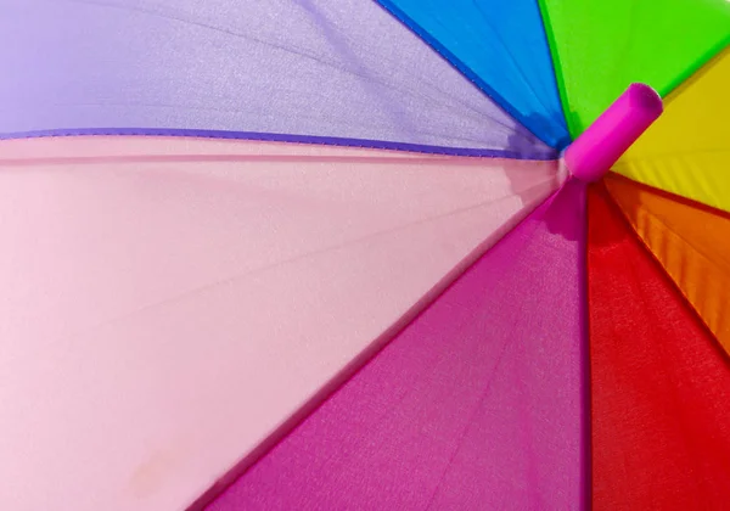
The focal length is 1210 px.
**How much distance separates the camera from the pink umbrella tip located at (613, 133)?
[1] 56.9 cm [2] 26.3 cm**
[1] 56.9 cm

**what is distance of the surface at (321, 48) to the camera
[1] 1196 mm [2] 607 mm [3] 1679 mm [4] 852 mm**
[2] 607 mm

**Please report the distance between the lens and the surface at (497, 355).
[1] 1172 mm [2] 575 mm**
[2] 575 mm

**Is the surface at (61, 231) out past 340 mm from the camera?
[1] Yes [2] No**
[1] Yes

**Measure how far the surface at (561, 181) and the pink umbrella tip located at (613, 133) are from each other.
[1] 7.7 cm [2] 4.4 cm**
[2] 4.4 cm

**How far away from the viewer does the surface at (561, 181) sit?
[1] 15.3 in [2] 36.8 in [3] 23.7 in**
[3] 23.7 in

